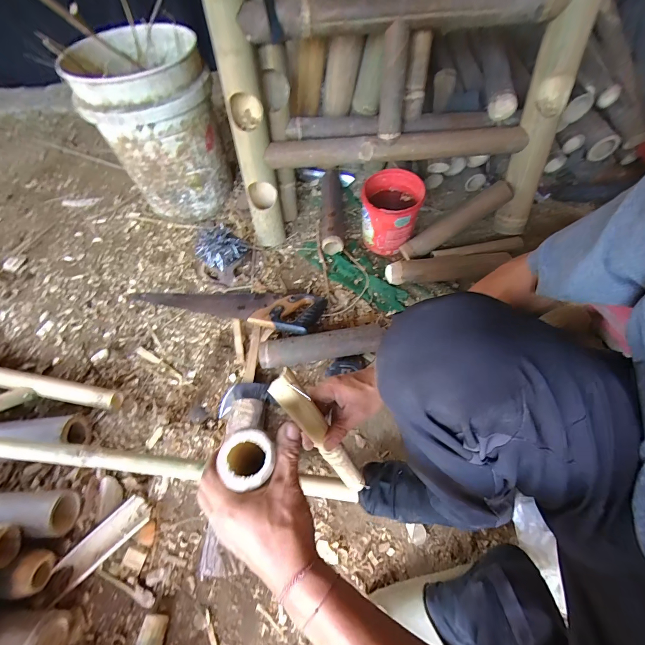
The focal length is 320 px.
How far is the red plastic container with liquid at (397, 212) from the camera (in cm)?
81.0
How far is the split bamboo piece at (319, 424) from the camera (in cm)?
41.4
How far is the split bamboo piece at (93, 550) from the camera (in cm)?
55.0
